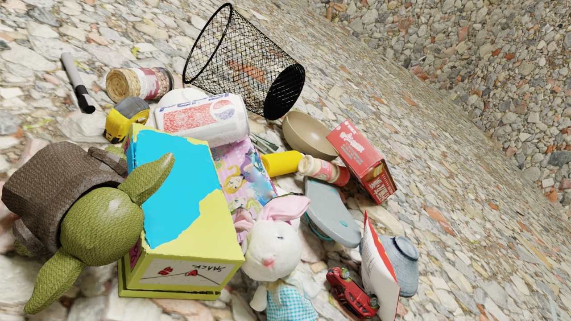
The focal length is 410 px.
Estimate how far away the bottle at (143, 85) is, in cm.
70.1
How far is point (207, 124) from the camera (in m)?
0.598
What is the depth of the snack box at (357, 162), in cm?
86.6
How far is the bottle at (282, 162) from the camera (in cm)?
79.1
